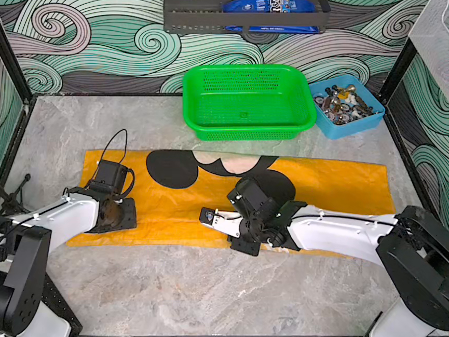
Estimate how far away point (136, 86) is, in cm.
124.9
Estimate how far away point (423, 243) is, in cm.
51.8
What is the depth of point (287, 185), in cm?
102.6
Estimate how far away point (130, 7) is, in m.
1.046
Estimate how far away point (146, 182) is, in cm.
100.6
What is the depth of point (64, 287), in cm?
85.1
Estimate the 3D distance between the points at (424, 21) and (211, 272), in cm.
81.2
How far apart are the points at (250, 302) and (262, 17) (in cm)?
66.3
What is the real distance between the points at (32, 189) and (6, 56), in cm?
41.2
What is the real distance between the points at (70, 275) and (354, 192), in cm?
74.5
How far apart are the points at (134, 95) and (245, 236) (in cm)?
64.2
